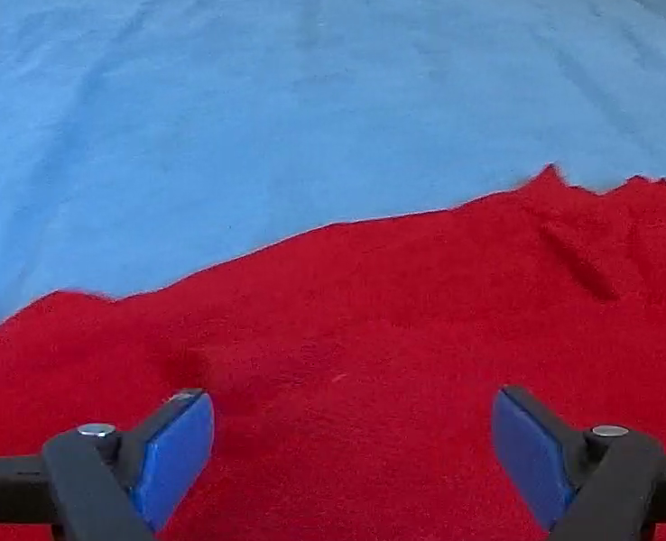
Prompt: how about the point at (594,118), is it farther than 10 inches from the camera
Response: yes

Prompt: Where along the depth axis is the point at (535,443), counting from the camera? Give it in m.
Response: Close to 0.116 meters.

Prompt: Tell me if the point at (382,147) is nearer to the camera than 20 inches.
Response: yes

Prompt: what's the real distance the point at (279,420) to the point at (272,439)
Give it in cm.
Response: I get 0.9 centimeters.

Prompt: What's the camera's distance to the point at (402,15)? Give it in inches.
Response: Somewhere near 25.9 inches.

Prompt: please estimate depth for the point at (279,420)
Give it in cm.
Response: I'd say 23.1 centimeters.

